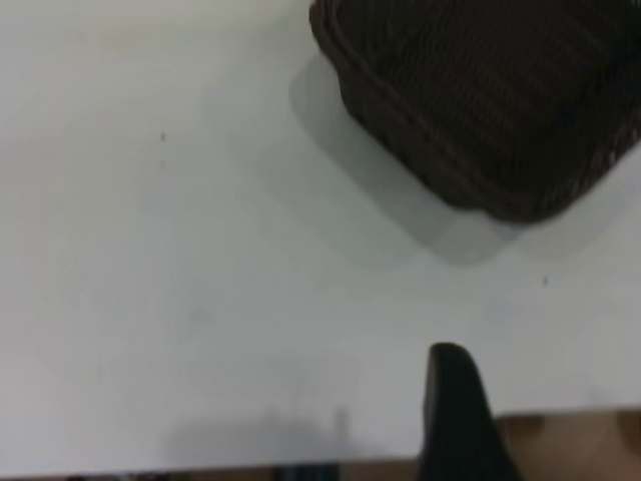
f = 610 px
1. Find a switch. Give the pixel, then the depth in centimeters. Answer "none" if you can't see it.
none
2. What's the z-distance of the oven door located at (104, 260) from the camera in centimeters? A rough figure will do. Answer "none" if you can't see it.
none
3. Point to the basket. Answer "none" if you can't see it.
(491, 99)
